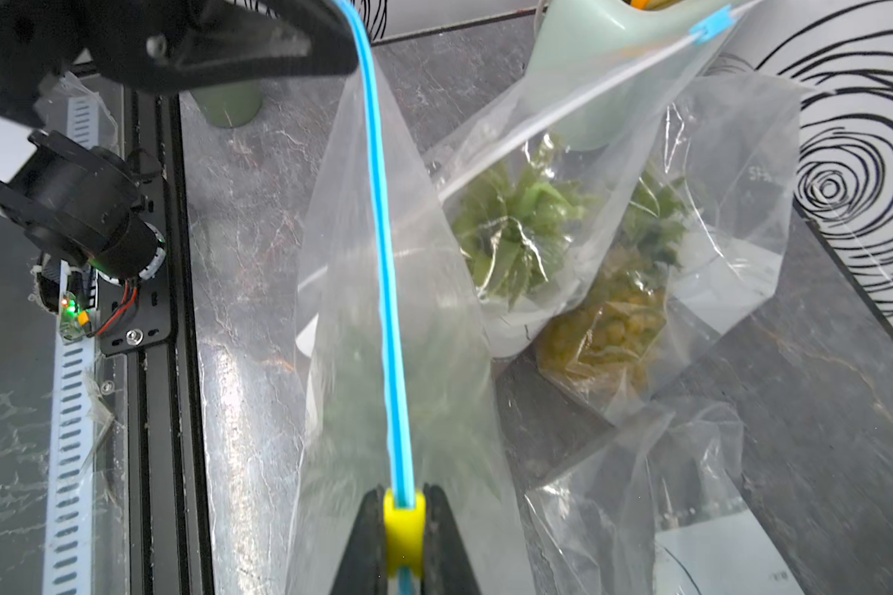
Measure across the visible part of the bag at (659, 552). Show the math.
Physical size ≈ 16.0 cm
Edges: (558, 593), (753, 515)
Size in the image = √((753 - 558)² + (593 - 515)²) = 210 px
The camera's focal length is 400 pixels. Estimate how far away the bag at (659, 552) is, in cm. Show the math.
Distance = focal length × physical size / size in the image = 400 × 16.0 / 210 = 30.5 cm
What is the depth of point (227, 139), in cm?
51.3
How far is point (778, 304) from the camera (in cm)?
43.4
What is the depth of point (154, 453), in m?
0.372
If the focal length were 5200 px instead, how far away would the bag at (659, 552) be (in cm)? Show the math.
Distance = focal length × physical size / size in the image = 5200 × 16.0 / 210 = 396.2 cm
